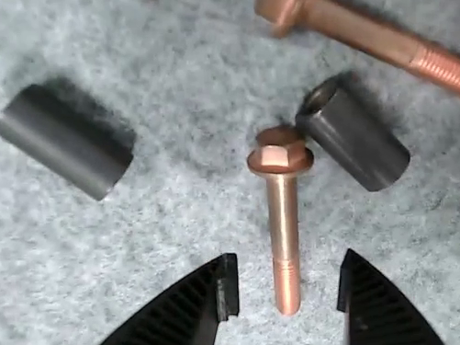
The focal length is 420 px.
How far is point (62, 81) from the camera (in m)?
0.12
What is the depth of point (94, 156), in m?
0.12
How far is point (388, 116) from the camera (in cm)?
13.1
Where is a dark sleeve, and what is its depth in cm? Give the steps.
Position in the image: (353, 136)
Endpoints: (312, 90), (391, 185)
Apparent size = √((391 - 312)² + (185 - 90)²) = 124 px
True size ≈ 3.8 cm
Depth = focal length · true size / apparent size = 420 · 3.8 / 124 = 12.9 cm
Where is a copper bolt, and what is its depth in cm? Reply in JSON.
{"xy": [284, 224], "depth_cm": 13.5}
